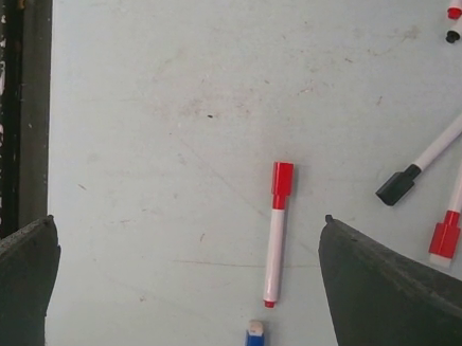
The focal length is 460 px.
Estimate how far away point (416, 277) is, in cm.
9.5
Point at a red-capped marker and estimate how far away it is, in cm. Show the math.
Location: (283, 169)
Endpoints: (273, 307), (283, 162)
Size in pixels = √((283 − 273)² + (307 − 162)²) = 145 px
True size ≈ 10.5 cm
Distance = focal length × true size ÷ size in pixels = 460 × 10.5 ÷ 145 = 33.3 cm
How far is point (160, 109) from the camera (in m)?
0.336
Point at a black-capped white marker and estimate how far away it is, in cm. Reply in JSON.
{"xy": [398, 183], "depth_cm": 32.7}
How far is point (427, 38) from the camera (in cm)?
33.7
